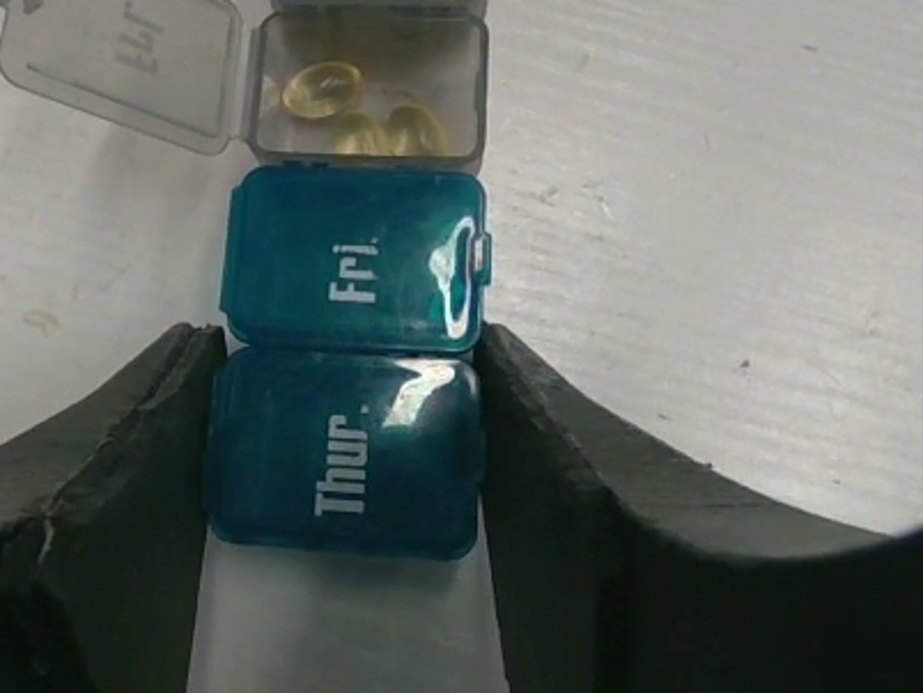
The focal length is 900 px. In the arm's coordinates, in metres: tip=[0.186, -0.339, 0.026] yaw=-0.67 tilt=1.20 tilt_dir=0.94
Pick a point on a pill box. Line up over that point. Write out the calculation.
Pill box: at (336, 453)
Spot straight below the gripper: (345, 347)
Offset right in the picture: about 0.000 m
Offset up in the picture: about -0.019 m
Picture right, in the arm's axes = (cos(yaw), sin(yaw)) = (cos(-0.67), sin(-0.67)) = (0.784, -0.621)
Picture up, in the arm's axes = (-sin(yaw), cos(yaw)) = (0.621, 0.784)
Move = offset right * picture right + offset up * picture up = 0.000 * (0.784, -0.621) + (-0.019) * (0.621, 0.784) = (-0.012, -0.015) m
Goal = tip + move = (0.186, -0.339) + (-0.012, -0.015) = (0.174, -0.354) m
Length of the move = sqrt((-0.012)^2 + (-0.015)^2) = 0.019 m
Lined up before the move (within 0.02 m)? 0.019 < 0.02, so yes
